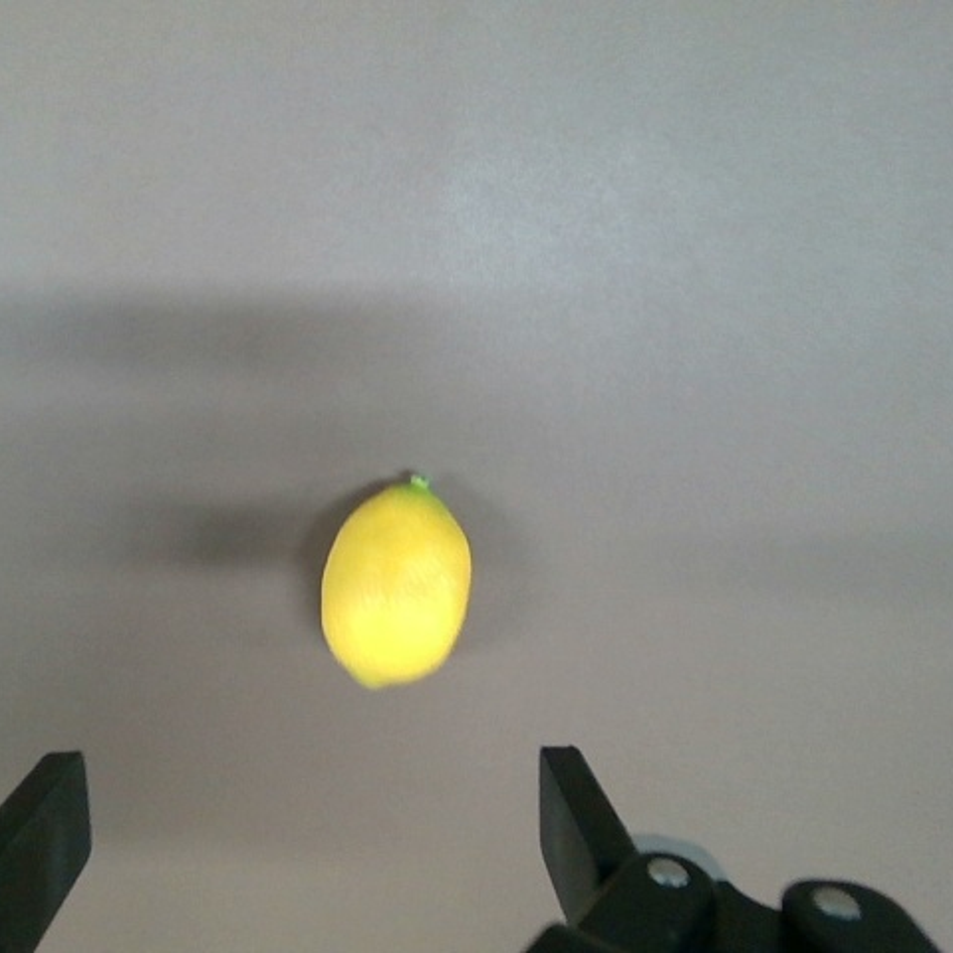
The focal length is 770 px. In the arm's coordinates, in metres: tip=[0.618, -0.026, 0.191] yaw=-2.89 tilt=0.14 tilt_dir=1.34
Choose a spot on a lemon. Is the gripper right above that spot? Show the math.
Lemon: pixel (400, 586)
Going straight down, the gripper lands at: (354, 561)
Error right in the image ≈ 0.017 m
Error up in the image ≈ -0.007 m
Image right, in the arm's axes = (cos(yaw), sin(yaw)) = (cos(-2.89), sin(-2.89)) = (-0.969, -0.249)
Image up, in the arm's axes = (-sin(yaw), cos(yaw)) = (0.249, -0.969)
Move = error right × image right + error up × image up = 0.017 × (-0.969, -0.249) + (-0.007) × (0.249, -0.969) = (-0.018, 0.003) m
New position = tip + move = (0.618, -0.026) + (-0.018, 0.003) = (0.600, -0.023) m
Distance to move = √((-0.018)² + 0.003²) = 0.018 m
Lined up (within 0.02 m)? 0.018 < 0.02, so yes
